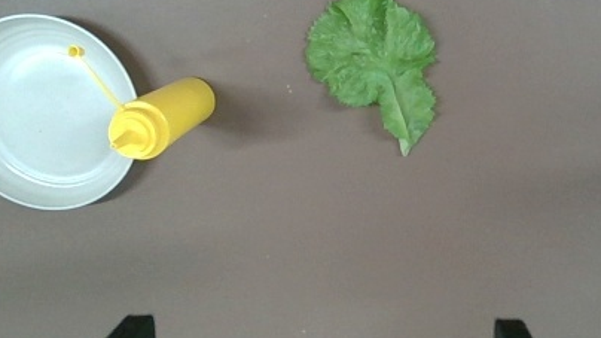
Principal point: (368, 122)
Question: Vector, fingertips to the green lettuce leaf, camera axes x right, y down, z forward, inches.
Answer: 0.5, -5.1, 15.5

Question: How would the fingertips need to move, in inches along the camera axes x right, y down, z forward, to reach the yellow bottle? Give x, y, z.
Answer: -6.2, -2.3, 10.9

